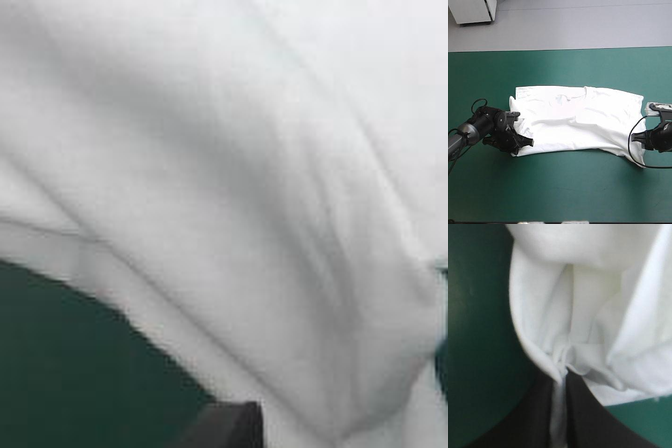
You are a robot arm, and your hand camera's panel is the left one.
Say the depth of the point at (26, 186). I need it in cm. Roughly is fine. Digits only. 21
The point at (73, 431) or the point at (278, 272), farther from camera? point at (73, 431)
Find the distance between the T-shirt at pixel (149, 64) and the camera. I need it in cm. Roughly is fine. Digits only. 17
